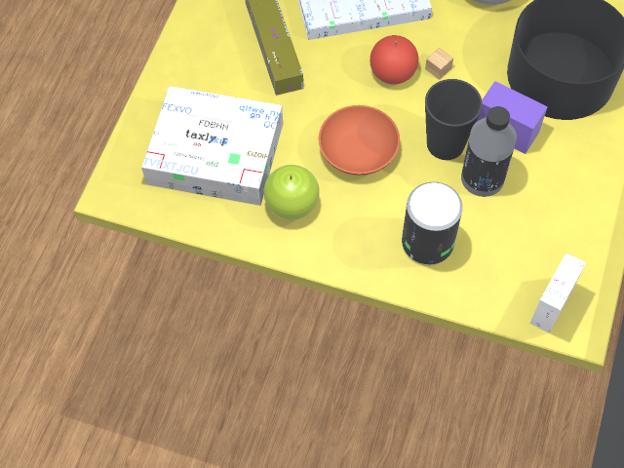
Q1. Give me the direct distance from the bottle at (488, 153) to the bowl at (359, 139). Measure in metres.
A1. As the crow flies, the bottle at (488, 153) to the bowl at (359, 139) is 0.22 meters.

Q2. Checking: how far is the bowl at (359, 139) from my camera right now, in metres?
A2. The bowl at (359, 139) has a depth from the camera of 1.59 meters.

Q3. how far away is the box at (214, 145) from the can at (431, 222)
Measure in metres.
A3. Measured in 3D, the distance from the can at (431, 222) to the box at (214, 145) is 0.34 meters.

